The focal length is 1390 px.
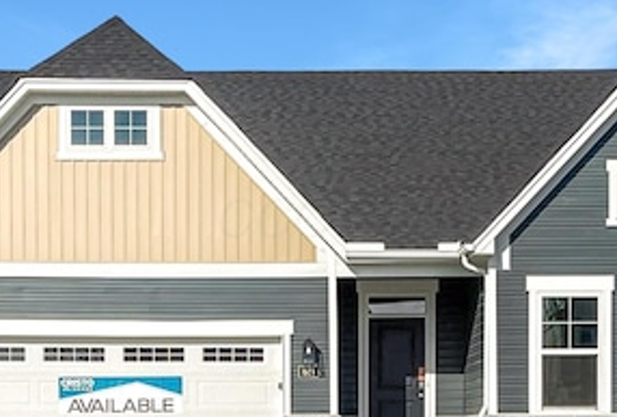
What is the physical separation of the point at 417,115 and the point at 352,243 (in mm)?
4351

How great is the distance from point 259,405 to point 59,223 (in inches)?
164

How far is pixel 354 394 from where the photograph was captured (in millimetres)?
22875

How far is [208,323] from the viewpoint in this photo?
70.1 feet

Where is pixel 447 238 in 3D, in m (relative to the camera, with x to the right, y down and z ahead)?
(2.21, 0.48, 22.03)

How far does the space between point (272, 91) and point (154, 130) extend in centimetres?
487

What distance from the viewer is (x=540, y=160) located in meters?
23.5

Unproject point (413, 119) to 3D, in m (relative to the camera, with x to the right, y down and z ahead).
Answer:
(1.90, -1.61, 25.18)

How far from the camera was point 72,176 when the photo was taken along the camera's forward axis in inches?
848

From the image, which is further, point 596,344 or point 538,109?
point 538,109

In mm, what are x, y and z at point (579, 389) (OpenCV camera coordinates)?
(4174, 2794, 21274)

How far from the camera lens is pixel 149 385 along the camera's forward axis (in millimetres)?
21423

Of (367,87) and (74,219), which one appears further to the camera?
(367,87)

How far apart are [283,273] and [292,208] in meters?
1.01

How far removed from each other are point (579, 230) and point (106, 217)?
7311 millimetres

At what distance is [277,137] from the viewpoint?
24620mm

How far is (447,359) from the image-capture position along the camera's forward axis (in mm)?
22919

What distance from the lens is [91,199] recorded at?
21503mm

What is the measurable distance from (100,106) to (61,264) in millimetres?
2491

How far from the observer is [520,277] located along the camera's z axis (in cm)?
2133
